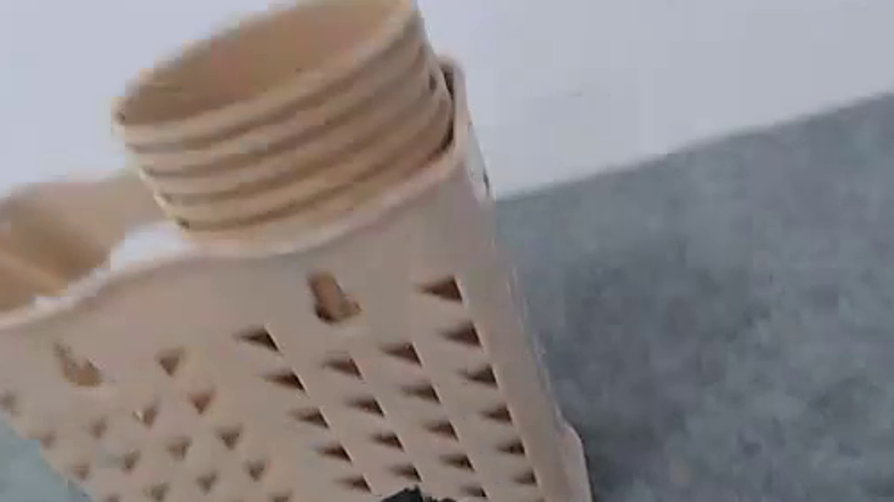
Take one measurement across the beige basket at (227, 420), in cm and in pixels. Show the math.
Real size: about 13.9 cm
Edges: (41, 446), (521, 316)
Size in the image = sqrt((521 - 41)^2 + (446 - 316)^2) = 497 px
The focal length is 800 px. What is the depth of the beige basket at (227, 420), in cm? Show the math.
Depth = focal length * real size / size in the image = 800 * 13.9 / 497 = 22.4 cm
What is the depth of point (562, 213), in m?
0.434
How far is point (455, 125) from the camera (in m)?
0.178
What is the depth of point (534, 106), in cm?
44.2
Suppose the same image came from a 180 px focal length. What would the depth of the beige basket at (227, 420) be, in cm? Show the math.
Depth = focal length * real size / size in the image = 180 * 13.9 / 497 = 5.0 cm
